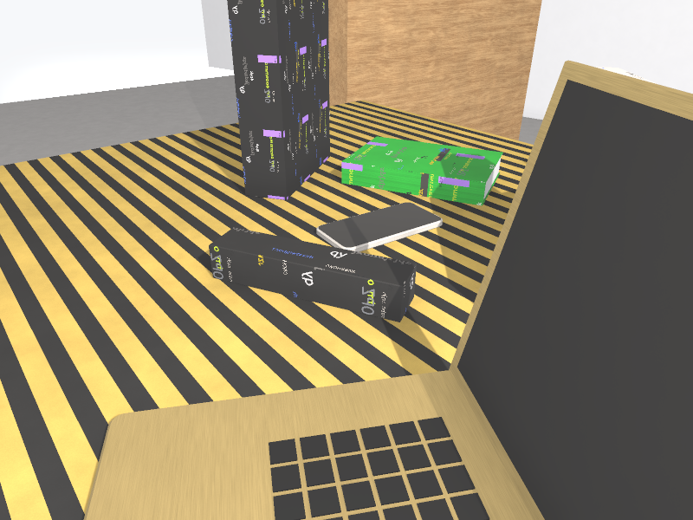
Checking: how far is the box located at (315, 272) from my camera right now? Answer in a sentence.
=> In camera coordinates, the box located at (315, 272) has a depth of 46.0 centimeters.
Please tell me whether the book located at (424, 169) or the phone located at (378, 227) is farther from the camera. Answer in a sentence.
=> From the camera's viewpoint, the farther of the book located at (424, 169) and the phone located at (378, 227) is the book.
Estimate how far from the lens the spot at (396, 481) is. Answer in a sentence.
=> From the lens, the spot at (396, 481) is about 29.6 centimeters away.
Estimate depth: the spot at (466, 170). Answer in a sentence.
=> The distance from the camera to the spot at (466, 170) is 69.6 centimeters.
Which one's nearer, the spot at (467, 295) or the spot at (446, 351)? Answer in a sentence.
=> In the depth comparison of the spot at (467, 295) and the spot at (446, 351), the closer one is the spot at (446, 351).
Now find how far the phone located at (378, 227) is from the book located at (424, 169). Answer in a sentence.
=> The straight-line distance between the book located at (424, 169) and the phone located at (378, 227) is 14.8 centimeters.
